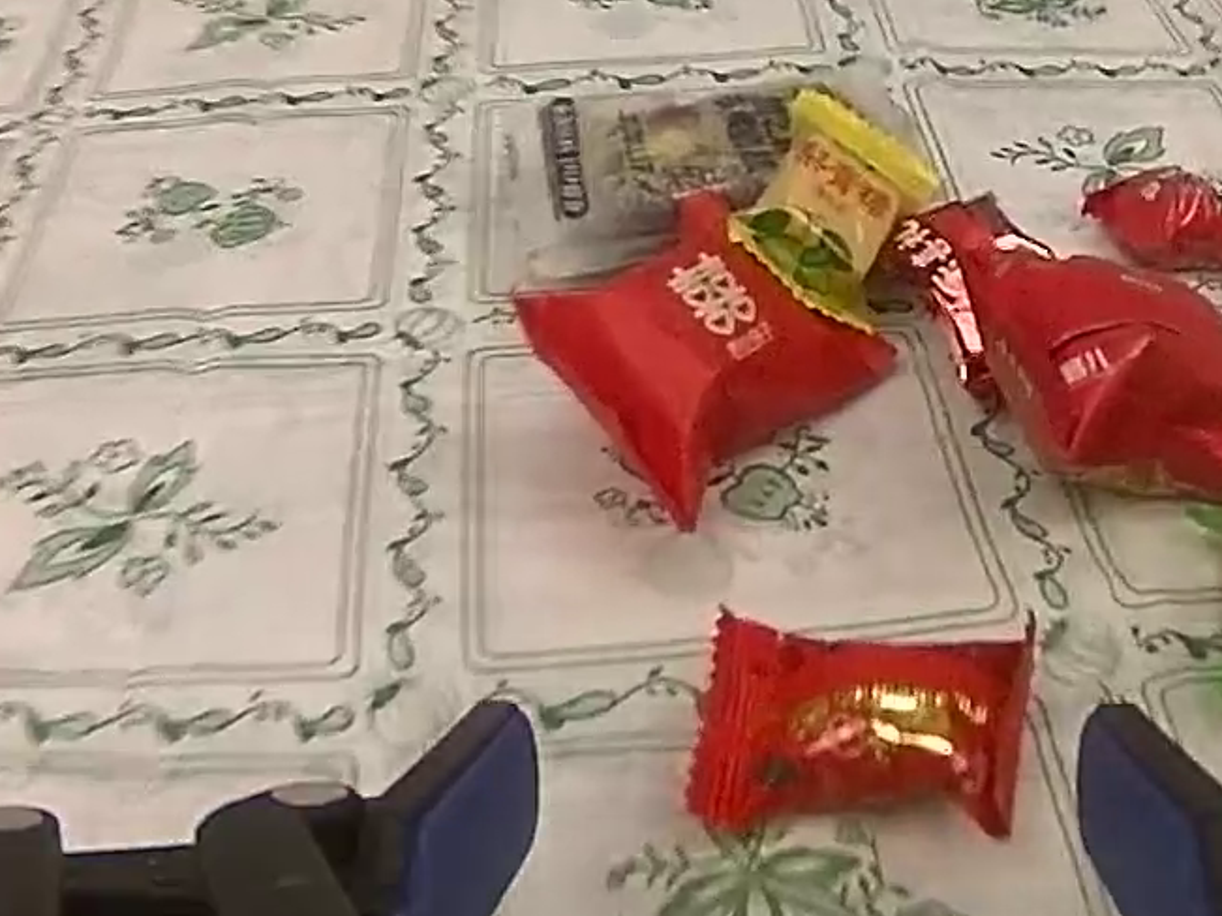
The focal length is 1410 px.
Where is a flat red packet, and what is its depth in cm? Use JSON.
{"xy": [860, 744], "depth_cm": 18.2}
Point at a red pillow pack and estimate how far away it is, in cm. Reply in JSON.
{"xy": [702, 368], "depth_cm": 21.7}
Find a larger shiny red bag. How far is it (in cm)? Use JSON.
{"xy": [1114, 374], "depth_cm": 20.7}
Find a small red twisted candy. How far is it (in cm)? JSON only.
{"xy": [1179, 222], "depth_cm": 27.6}
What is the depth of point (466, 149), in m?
0.299
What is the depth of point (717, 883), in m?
0.179
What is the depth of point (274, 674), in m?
0.197
